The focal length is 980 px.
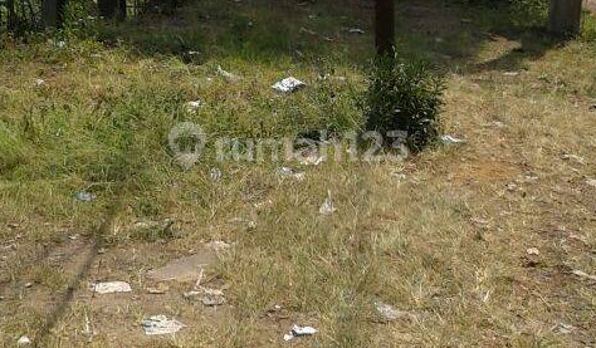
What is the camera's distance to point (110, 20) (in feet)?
32.0

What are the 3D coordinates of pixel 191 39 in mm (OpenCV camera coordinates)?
(-947, -1199, 8655)

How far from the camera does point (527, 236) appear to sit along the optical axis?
4.87m

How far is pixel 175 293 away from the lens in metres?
4.17

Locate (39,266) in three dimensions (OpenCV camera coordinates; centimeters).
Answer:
(-114, 41, 431)

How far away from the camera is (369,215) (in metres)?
4.97

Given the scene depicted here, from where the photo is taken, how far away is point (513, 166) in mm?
5953

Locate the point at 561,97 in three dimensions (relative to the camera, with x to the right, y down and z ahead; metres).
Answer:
(2.11, -0.62, 7.83)

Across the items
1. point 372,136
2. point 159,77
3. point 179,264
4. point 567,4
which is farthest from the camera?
point 567,4

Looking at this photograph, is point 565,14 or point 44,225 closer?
point 44,225

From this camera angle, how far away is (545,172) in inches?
231

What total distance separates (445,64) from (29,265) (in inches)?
204

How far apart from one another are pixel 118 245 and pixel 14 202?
0.73 m

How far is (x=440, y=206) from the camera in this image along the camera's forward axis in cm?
513

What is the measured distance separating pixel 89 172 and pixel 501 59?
4.97m

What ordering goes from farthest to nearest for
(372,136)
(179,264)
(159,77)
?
(159,77) → (372,136) → (179,264)

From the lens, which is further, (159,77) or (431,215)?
(159,77)

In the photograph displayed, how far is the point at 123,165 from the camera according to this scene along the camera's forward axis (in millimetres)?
5436

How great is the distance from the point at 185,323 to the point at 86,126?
2.55 m

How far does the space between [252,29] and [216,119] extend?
3.05 metres

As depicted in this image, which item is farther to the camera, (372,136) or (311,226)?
(372,136)

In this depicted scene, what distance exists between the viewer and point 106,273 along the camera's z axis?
14.3 ft

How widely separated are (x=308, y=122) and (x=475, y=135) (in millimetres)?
1127
